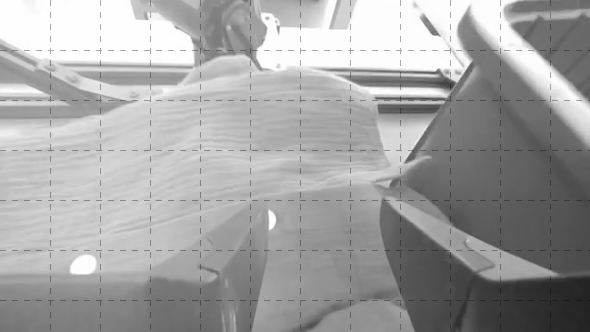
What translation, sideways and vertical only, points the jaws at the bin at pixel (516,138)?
108 mm to the right and 14 mm up
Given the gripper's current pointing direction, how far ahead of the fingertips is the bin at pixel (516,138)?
roughly 58 mm
